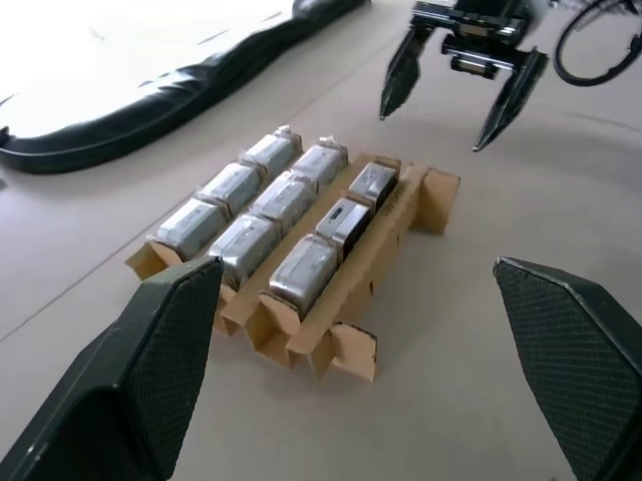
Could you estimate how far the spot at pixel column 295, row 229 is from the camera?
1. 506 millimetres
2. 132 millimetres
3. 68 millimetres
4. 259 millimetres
4
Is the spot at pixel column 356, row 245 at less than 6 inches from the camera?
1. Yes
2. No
2
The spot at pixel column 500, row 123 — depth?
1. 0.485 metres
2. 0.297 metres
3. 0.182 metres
2
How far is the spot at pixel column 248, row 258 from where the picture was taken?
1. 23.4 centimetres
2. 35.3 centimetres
1
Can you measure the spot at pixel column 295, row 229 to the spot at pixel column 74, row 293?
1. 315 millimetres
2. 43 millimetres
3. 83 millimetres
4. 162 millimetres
4
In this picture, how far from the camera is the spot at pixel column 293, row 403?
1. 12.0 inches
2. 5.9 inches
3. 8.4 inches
3
